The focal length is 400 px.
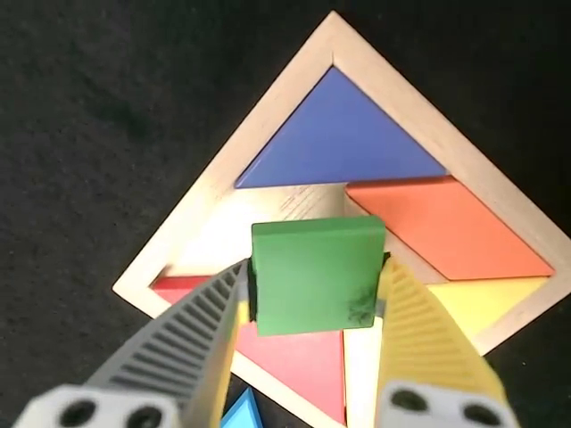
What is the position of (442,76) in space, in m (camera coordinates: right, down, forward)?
(0.048, -0.039, 0.119)

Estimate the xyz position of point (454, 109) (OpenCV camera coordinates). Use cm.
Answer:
(5.4, -3.0, 12.2)

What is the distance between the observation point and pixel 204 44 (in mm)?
120

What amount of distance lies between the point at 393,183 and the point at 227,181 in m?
0.053

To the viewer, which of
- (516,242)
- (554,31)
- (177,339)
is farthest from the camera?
(516,242)

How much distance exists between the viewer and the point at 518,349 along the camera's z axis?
0.156 meters

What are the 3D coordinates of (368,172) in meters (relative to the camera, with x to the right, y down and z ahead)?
(0.029, -0.011, 0.127)

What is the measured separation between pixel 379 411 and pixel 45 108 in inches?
5.05

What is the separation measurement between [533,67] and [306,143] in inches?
2.68

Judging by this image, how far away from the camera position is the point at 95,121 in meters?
0.131

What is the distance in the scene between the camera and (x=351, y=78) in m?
0.115

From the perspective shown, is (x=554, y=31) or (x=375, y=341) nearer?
(x=554, y=31)

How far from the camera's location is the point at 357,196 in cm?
12.9

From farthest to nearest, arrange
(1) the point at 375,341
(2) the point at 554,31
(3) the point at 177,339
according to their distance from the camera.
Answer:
(1) the point at 375,341 → (2) the point at 554,31 → (3) the point at 177,339

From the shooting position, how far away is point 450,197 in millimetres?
127

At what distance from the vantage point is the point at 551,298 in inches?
5.53

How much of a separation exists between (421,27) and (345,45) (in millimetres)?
22

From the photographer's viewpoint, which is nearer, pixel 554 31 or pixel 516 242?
pixel 554 31

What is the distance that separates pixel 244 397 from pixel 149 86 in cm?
12.7

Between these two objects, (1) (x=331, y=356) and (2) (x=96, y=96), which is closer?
(2) (x=96, y=96)

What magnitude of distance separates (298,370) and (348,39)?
0.395 ft

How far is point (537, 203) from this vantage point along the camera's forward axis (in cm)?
13.3

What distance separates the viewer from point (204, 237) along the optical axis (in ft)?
0.469
